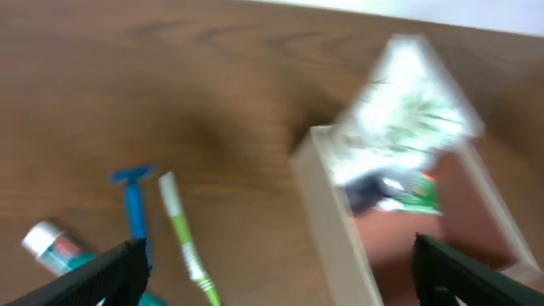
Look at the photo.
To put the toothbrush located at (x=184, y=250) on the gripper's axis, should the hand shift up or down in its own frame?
down

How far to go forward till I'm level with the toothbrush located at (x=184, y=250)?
approx. 144 mm

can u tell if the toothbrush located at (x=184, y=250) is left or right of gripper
left

